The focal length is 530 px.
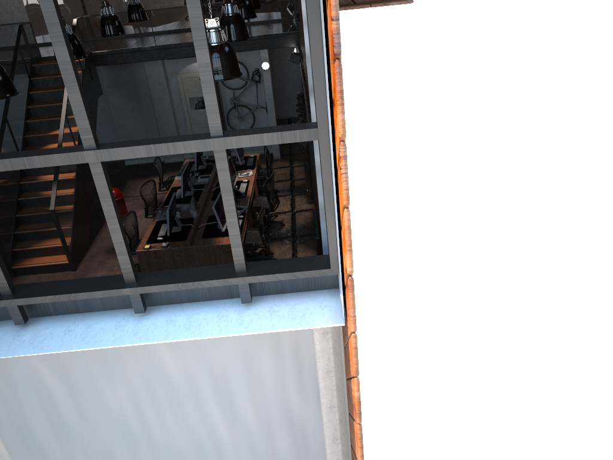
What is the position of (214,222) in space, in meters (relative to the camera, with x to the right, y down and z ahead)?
(-1.59, -0.13, 9.19)

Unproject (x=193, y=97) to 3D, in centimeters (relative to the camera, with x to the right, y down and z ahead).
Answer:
(-293, -341, 1373)

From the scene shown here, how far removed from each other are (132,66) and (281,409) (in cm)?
1157

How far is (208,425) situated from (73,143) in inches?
313

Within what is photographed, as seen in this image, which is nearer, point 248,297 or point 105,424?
point 248,297

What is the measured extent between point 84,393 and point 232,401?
1058 millimetres

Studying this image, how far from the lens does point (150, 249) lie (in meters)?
8.75

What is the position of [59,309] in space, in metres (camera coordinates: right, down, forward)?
(-1.47, 0.48, 3.16)

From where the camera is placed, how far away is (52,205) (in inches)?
362

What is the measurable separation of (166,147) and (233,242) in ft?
2.04

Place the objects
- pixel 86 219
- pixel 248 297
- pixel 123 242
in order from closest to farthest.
pixel 123 242 < pixel 248 297 < pixel 86 219

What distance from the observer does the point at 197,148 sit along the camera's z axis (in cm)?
259

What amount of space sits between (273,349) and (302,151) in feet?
24.4

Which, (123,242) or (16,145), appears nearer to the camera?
(123,242)

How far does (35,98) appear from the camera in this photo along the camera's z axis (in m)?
11.1

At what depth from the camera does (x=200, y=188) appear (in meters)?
10.7

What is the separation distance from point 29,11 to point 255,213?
774 cm

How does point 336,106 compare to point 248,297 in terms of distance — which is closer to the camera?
point 336,106

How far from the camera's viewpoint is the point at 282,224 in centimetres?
1060

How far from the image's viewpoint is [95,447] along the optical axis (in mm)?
4089

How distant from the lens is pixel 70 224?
9.81 m

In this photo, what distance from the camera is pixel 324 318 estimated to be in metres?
2.94

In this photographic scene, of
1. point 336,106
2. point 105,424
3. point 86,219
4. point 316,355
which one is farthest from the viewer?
point 86,219
